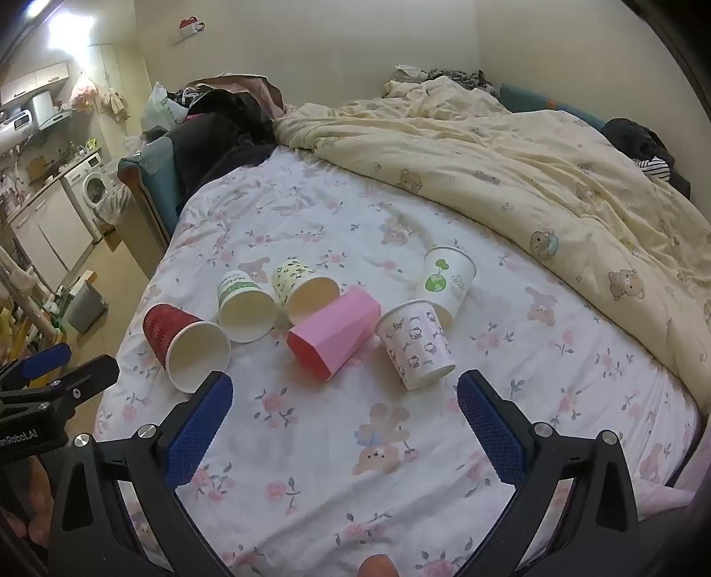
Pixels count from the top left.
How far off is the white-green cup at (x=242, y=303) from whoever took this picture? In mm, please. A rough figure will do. 299 millimeters from the camera.
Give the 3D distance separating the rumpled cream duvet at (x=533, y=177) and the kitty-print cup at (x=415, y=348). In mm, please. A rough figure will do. Estimated: 487 millimeters.
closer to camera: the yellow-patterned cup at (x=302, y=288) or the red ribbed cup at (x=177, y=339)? It's the red ribbed cup.
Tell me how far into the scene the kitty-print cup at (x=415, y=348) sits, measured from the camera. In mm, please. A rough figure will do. Estimated at 242 millimeters.
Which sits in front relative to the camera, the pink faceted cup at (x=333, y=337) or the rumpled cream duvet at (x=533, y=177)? The pink faceted cup is nearer the lens.
